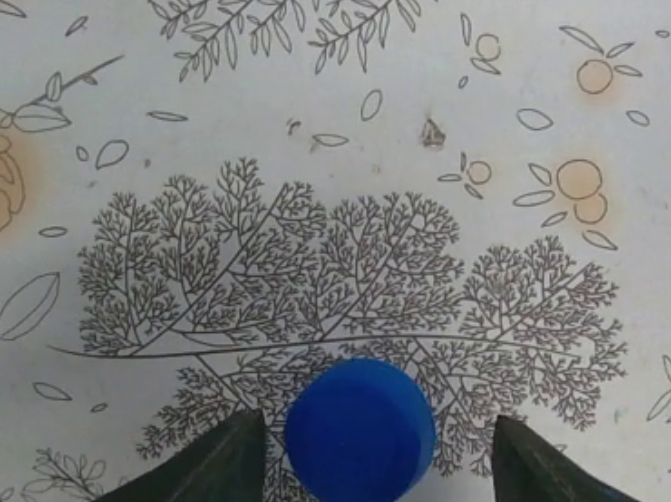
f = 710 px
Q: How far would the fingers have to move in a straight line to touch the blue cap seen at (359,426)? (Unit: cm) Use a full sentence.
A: The distance separating the blue cap seen at (359,426) from the fingertips is 0.5 cm.
